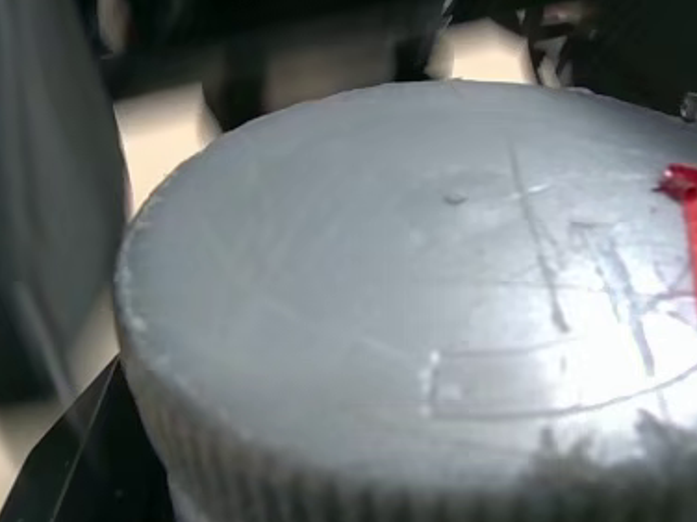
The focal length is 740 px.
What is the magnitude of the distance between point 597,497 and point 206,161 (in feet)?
0.143

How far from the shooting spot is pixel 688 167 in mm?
61

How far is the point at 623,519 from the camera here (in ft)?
0.159

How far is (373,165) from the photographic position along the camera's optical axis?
63 mm

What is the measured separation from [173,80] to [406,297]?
0.062 metres

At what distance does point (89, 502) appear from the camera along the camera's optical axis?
0.206 feet

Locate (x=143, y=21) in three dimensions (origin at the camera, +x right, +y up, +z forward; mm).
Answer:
(-27, 32, 95)

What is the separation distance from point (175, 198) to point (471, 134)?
2.7 centimetres

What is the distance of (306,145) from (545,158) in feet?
0.070

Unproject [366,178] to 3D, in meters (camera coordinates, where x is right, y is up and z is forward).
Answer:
(0.002, 0.007, 0.061)

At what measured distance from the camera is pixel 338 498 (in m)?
0.050

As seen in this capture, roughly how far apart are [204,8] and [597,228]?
0.206 feet

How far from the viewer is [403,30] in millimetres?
101

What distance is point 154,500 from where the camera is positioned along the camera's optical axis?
6.4 cm

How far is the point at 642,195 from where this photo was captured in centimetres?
5.9

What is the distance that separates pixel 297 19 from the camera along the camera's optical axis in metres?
0.101

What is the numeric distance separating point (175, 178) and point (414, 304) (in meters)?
0.027

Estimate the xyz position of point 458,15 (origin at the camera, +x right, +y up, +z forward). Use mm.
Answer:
(15, 34, 99)
